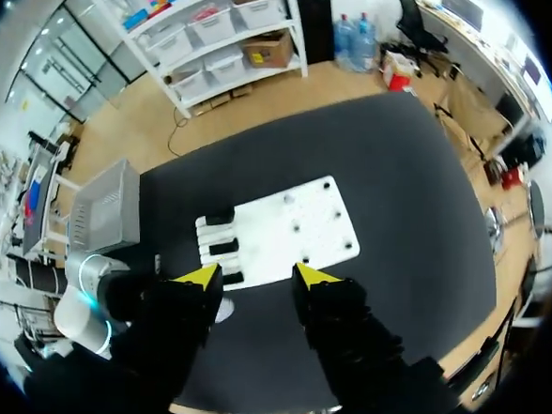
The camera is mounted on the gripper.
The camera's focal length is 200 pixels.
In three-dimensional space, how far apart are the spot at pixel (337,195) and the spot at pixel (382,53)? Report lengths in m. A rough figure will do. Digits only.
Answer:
1.81
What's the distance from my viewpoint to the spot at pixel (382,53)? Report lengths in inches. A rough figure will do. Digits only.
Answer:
47
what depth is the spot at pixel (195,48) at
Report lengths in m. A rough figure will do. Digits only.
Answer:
1.00
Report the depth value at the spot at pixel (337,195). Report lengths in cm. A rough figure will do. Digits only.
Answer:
37
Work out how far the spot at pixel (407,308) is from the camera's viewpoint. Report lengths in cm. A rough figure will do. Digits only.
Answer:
28
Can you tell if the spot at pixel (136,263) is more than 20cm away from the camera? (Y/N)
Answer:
Y
